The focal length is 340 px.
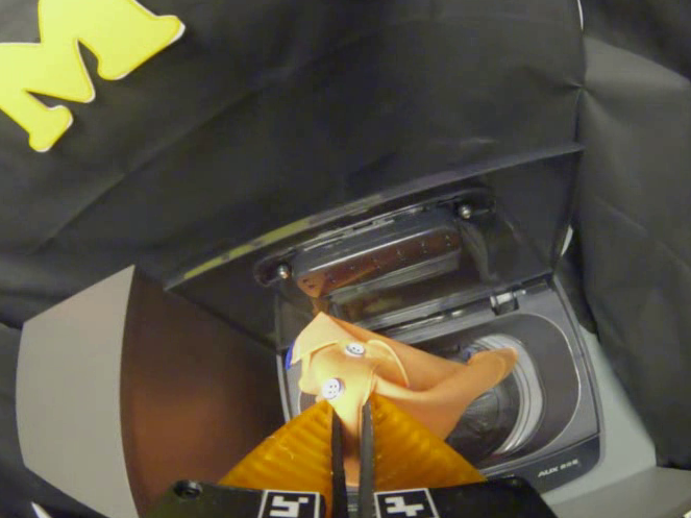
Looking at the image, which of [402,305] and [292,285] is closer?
[292,285]

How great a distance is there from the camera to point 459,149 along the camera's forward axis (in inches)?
25.86

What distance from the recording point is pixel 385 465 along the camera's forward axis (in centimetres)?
8.6

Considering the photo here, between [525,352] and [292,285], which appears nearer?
[292,285]

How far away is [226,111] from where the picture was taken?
47.6 cm

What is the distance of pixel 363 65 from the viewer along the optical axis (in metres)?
0.466

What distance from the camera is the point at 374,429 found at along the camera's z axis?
0.109 metres

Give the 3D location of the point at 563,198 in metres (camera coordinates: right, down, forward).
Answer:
(0.185, -0.061, 0.239)

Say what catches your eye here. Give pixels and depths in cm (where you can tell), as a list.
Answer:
- orange garment (397, 377)
- washing machine (565, 409): 28.8 cm
- drum (507, 409)

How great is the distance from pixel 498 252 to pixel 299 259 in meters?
0.179

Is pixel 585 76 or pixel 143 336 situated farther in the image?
pixel 585 76

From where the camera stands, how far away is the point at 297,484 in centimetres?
7.5

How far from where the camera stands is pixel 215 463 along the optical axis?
0.864ft

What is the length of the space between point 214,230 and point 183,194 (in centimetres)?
14.6

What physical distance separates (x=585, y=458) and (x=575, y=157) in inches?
14.32

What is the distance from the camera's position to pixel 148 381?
24.9 cm

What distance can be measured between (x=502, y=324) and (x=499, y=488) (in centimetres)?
35.2

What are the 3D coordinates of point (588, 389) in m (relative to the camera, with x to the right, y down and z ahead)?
(0.273, 0.167, 0.275)
